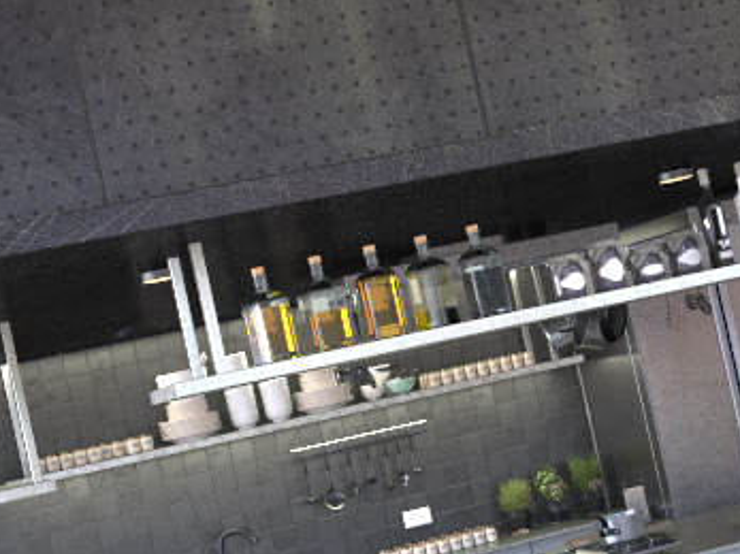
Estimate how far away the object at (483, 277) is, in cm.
552.9
